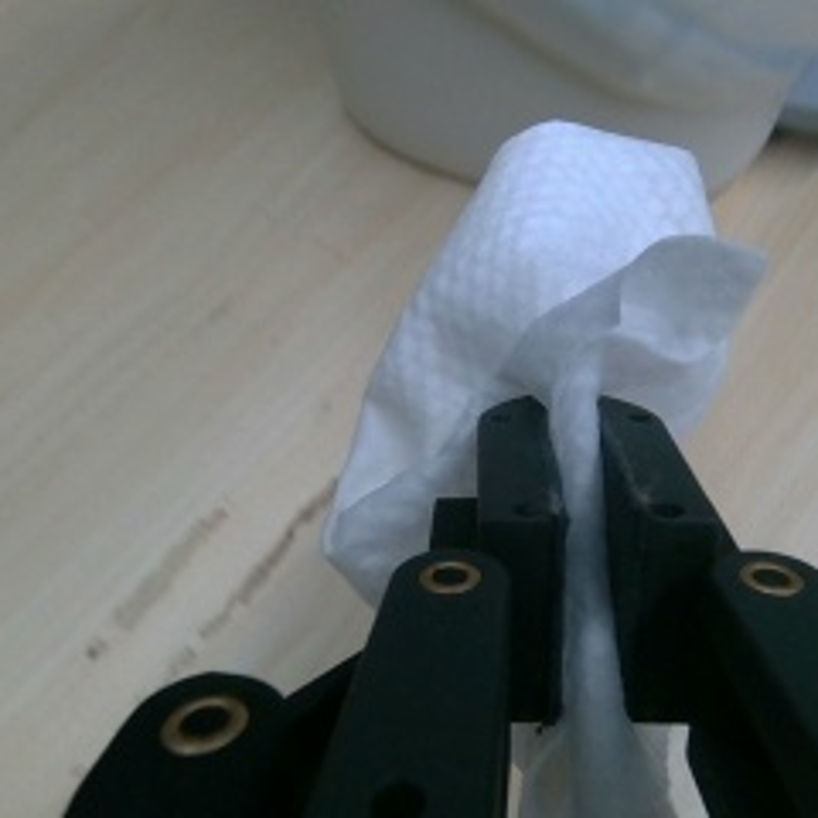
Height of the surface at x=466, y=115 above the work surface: 0.04 m.
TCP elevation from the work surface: 0.12 m.
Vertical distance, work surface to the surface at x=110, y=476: 0.00 m.
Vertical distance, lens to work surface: 0.23 m.
